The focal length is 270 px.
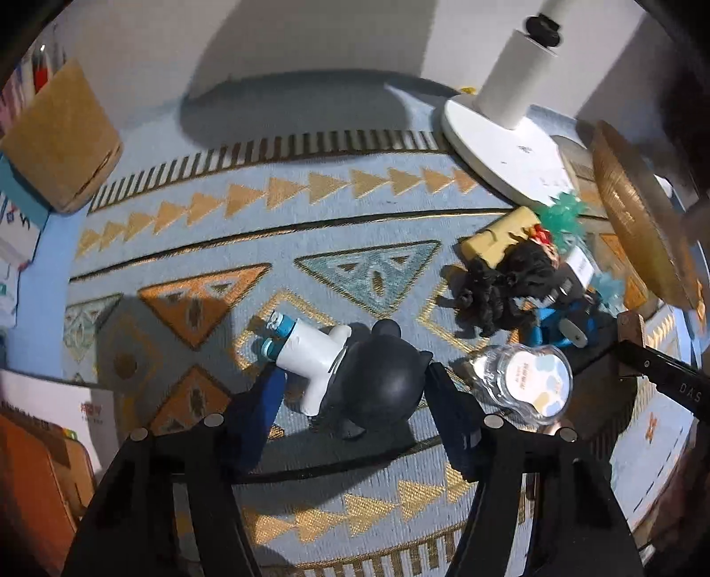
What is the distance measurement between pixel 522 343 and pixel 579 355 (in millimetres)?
64

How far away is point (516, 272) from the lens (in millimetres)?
134

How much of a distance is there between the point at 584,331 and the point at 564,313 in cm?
1.9

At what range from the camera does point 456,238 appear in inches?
6.31

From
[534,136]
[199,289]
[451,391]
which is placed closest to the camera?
[451,391]

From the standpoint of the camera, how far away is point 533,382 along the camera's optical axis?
11.8 cm

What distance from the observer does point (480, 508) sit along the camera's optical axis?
41mm

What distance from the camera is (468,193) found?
0.17 metres

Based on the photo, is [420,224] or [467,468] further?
[420,224]

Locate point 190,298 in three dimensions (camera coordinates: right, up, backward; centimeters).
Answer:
(-8.7, -0.1, -13.0)

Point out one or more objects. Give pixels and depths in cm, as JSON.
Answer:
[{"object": "patterned cloth", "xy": [311, 249], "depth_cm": 14.6}]

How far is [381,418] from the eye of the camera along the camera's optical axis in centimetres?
10.2

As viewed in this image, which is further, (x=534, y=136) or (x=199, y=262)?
(x=534, y=136)

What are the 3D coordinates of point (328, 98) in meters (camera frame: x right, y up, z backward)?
(-0.021, 0.175, -0.195)

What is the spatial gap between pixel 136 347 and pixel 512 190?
268 mm

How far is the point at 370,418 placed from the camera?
0.10 m

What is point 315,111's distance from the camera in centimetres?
18.7

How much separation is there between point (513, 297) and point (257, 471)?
164 mm
